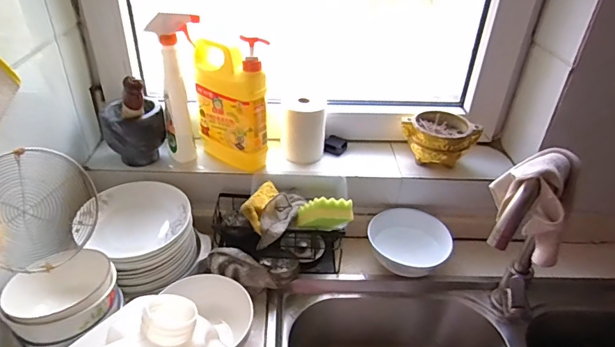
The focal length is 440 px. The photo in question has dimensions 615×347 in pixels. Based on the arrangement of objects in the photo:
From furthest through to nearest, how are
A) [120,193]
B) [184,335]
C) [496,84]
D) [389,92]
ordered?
[389,92] > [496,84] > [120,193] > [184,335]

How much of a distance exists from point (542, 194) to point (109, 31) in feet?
2.376

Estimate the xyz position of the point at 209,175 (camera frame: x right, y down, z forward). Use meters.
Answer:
(-0.181, 0.004, 0.804)

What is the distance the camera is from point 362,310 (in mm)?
878

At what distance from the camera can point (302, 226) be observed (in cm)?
72.9

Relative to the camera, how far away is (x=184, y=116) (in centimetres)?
78.0

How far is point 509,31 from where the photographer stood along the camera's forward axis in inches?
30.32

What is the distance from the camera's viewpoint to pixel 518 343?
704 millimetres

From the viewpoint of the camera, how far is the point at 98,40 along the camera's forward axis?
0.779 meters

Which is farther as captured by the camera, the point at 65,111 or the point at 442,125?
the point at 442,125

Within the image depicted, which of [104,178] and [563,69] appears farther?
[104,178]

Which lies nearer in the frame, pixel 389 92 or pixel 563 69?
pixel 563 69

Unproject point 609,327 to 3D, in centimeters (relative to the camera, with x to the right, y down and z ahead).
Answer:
(54.4, 27.6, 78.7)

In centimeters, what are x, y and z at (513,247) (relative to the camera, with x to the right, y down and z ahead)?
(37.5, 13.5, 79.8)

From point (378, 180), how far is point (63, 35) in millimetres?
597

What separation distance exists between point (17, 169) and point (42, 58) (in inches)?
10.74

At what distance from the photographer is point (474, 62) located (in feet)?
2.747

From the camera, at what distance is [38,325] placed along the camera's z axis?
1.780 ft

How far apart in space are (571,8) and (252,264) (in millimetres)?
654

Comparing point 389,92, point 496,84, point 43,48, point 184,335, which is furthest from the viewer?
point 389,92

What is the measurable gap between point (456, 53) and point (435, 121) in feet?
0.502

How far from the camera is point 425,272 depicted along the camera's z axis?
2.477 feet

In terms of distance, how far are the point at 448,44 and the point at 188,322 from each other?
75.0 centimetres
